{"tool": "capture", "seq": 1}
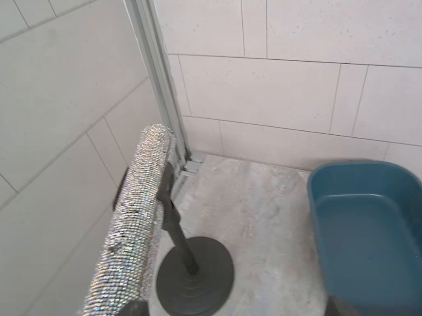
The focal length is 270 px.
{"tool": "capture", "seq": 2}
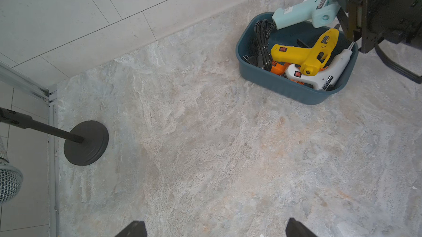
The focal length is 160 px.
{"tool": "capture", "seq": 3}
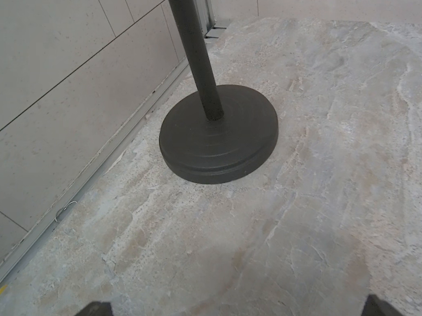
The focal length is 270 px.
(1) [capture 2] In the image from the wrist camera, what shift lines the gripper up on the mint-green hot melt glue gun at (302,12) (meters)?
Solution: right by 0.181 m, up by 0.156 m
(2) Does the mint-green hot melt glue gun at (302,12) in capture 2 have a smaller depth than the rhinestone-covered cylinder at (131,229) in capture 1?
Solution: no
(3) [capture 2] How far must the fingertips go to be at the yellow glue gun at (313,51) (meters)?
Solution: about 0.399 m
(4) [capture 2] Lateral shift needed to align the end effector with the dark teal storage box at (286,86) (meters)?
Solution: right by 0.158 m
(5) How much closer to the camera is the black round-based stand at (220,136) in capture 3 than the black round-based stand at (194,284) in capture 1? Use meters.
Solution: 0.127 m
